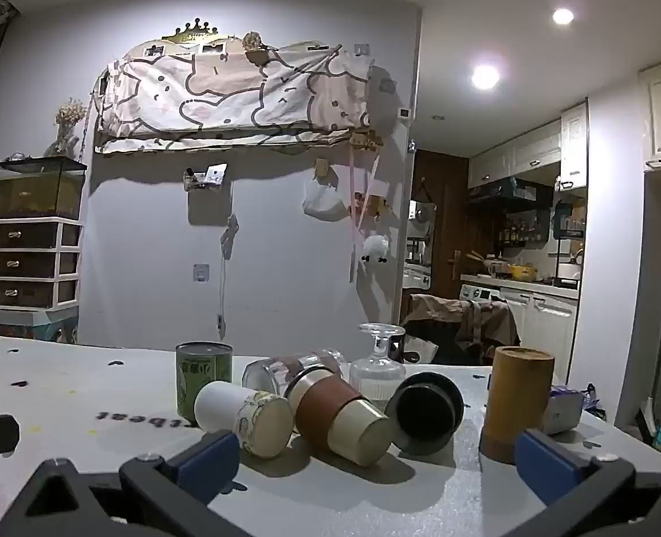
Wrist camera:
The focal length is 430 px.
[request] How far away from the viewer does point x=139, y=426 sit? Tell me briefly.
[reply] Roughly 0.43 m from the viewpoint.
[request] Which is the far one, point x=443, y=86 or point x=542, y=247? Tell me briefly.
[reply] The farther one is point x=542, y=247.
[request] Point x=638, y=147 — depth? Tell me briefly.
[reply] Roughly 1.46 m.
[request] Distance from point x=409, y=282 to point x=156, y=325? Tell me briefly.
[reply] I'd say 2.51 m.
[request] What's the depth to point x=156, y=325? Tell me briefly.
[reply] 1.37 m, roughly.
[request] For point x=140, y=279 and point x=409, y=282, which is farther from the camera? Tell me briefly.
[reply] Point x=409, y=282 lies farther out.
